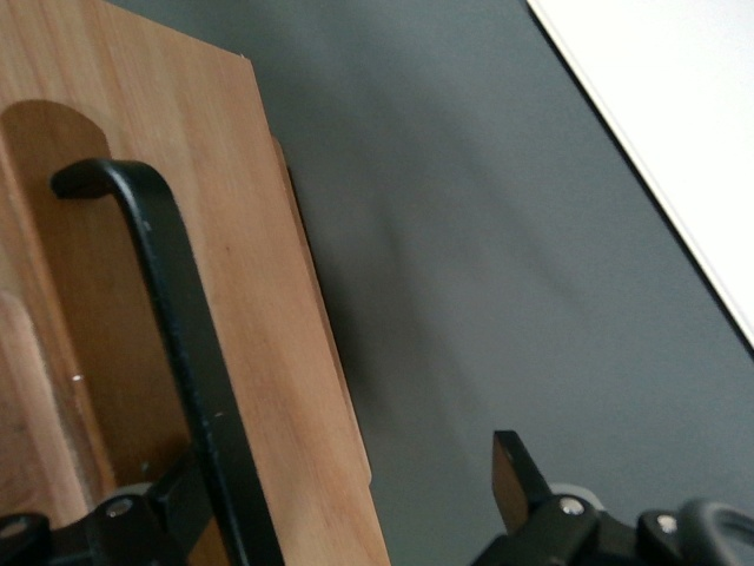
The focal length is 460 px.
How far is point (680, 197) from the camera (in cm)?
29.1
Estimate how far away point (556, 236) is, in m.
0.33
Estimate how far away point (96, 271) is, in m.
0.13
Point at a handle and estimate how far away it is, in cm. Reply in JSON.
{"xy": [143, 195], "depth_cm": 10.7}
